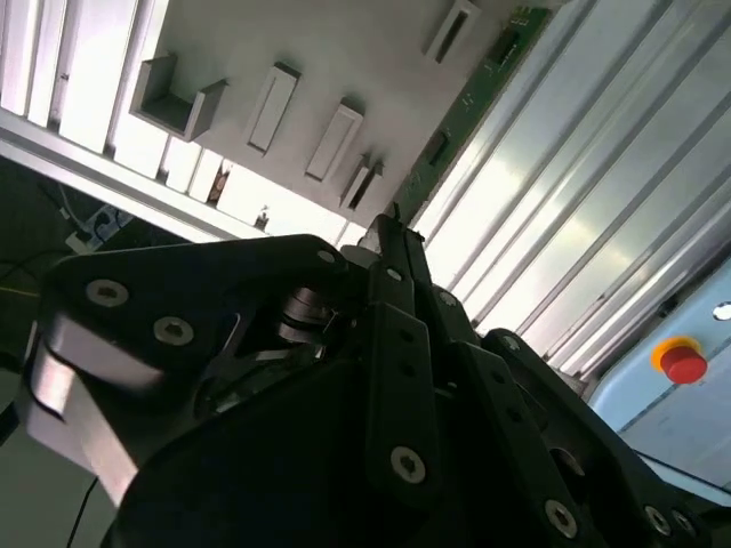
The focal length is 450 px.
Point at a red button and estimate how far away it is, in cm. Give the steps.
Pixel: (683, 365)
Endpoints: (684, 347), (684, 383)
Apparent size = 383 − 347 = 36 px
True size ≈ 2.8 cm
Distance from the camera = focal length × true size / apparent size = 450 × 2.8 / 36 = 35.0 cm
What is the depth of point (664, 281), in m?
0.36
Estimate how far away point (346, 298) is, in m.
0.12
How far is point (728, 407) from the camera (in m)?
0.39
